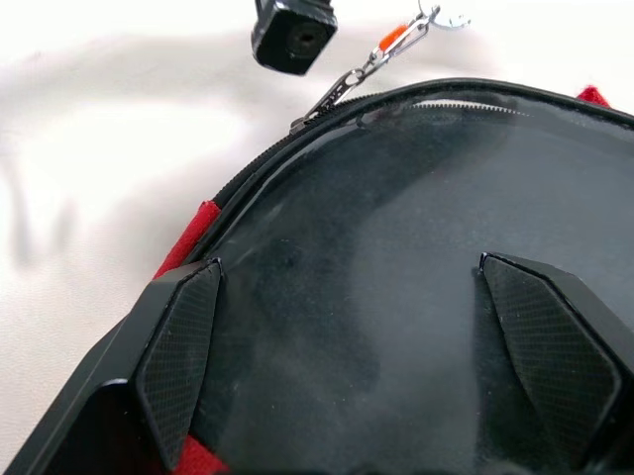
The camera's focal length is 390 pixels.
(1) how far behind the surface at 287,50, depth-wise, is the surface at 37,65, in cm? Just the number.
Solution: 6.1
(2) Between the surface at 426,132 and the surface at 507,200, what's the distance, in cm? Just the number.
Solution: 3.3
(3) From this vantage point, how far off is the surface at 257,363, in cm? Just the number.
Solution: 8.8
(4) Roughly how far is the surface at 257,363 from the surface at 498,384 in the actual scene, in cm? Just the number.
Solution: 5.5
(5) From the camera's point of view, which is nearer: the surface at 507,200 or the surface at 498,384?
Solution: surface at 498,384
